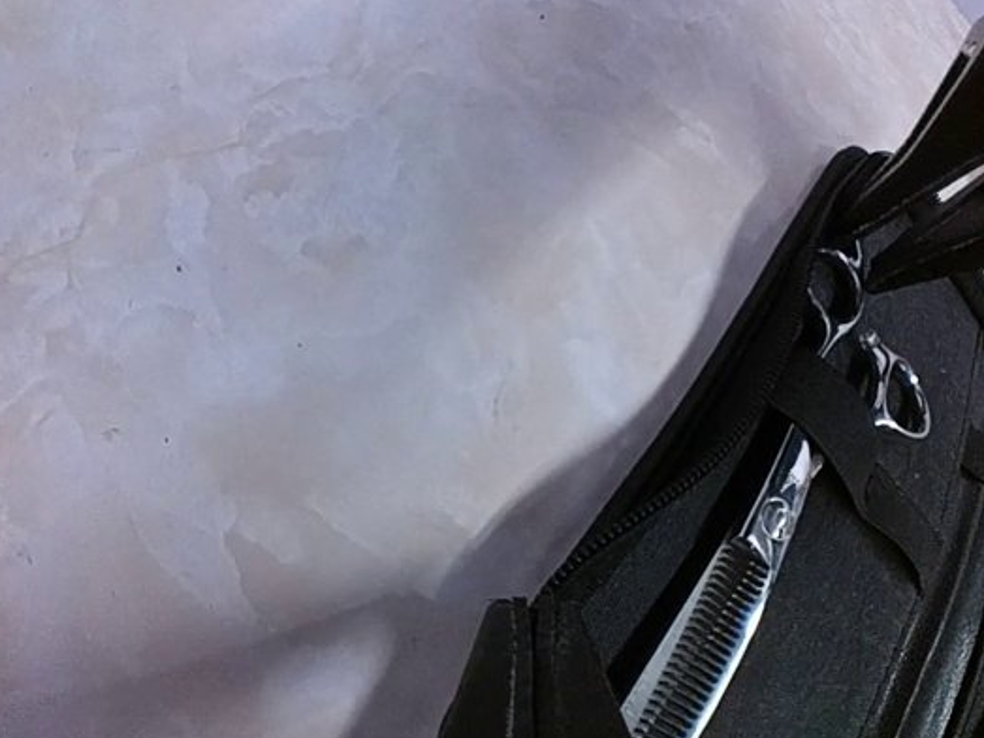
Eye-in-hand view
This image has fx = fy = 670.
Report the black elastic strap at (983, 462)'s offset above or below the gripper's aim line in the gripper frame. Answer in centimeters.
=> The gripper's vertical error to the black elastic strap at (983, 462), expressed in its own frame, is 3.0 centimeters down.
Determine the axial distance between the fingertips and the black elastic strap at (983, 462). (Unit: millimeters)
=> The black elastic strap at (983, 462) lies ahead of the gripper tips, along the gripper axis, by 63 millimeters.
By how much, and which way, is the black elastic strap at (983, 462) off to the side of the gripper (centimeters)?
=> I need to move sideways to line up with the black elastic strap at (983, 462), and the move is 13.9 centimeters right.
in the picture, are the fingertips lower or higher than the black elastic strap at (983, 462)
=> In the picture, the fingertips appear lower than the black elastic strap at (983, 462).
